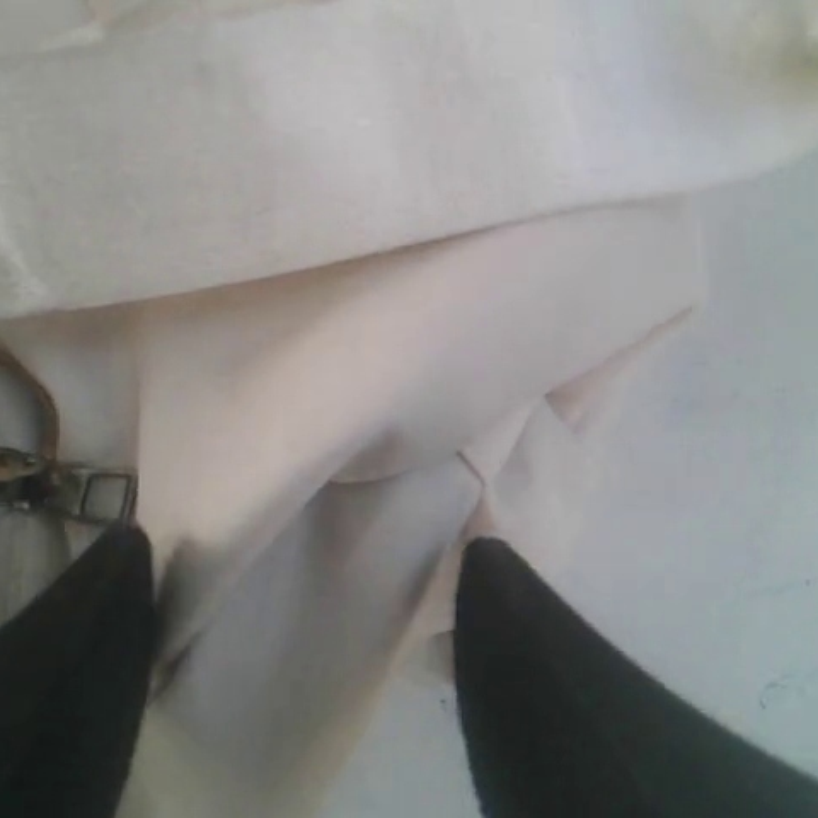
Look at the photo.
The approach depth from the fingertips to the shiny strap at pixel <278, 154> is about 0.017 m.
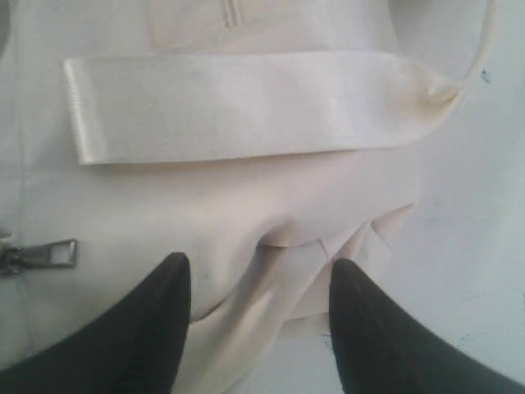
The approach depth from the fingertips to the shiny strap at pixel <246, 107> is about 0.037 m.
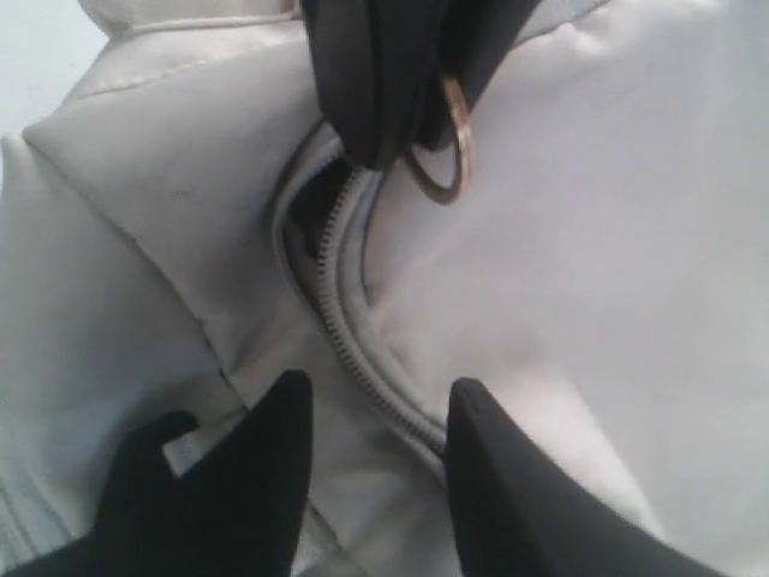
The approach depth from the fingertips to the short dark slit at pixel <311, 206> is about 0.028 m.
